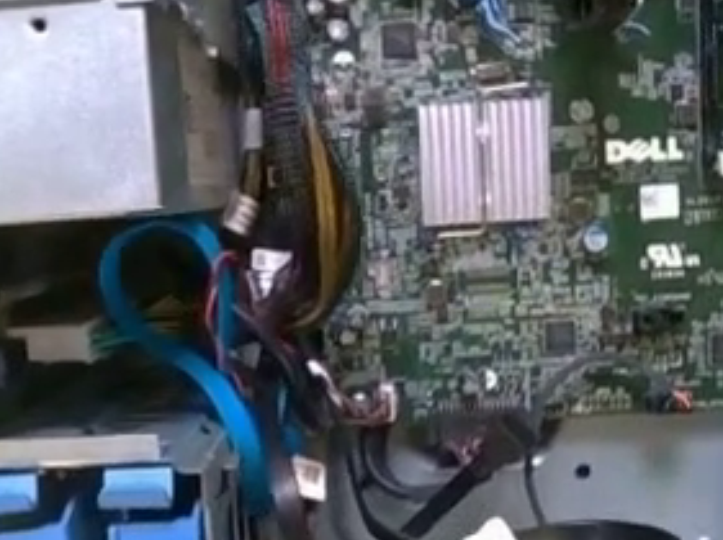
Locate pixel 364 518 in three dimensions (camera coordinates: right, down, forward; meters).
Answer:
(0.001, 0.090, 0.364)

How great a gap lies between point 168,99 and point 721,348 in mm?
225

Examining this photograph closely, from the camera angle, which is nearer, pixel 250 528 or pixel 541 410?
pixel 250 528

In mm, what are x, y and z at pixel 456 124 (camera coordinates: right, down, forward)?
(31, -48, 350)

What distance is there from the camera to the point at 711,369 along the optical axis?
1.196 ft

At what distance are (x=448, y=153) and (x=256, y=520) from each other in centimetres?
14.2

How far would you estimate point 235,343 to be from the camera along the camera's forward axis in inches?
11.09

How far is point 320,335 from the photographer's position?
0.34m

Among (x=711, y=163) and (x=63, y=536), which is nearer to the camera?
(x=63, y=536)

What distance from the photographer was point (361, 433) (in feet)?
1.21

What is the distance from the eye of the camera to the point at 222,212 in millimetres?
341

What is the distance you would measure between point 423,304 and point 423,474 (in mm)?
63

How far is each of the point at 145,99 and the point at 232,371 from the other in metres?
0.09

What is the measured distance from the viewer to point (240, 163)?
352 mm

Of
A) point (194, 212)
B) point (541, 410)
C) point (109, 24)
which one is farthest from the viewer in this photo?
point (541, 410)

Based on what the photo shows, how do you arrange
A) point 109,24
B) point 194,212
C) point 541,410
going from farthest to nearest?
1. point 541,410
2. point 194,212
3. point 109,24

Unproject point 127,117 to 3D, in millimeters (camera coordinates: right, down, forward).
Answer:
(-49, -32, 213)

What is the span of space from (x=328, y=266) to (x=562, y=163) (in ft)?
0.35

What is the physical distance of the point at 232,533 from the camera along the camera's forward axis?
25.7 cm

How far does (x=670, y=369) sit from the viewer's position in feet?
1.20

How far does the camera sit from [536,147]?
0.35 metres

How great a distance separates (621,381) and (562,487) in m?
0.05

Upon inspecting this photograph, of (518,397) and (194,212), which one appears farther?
(518,397)
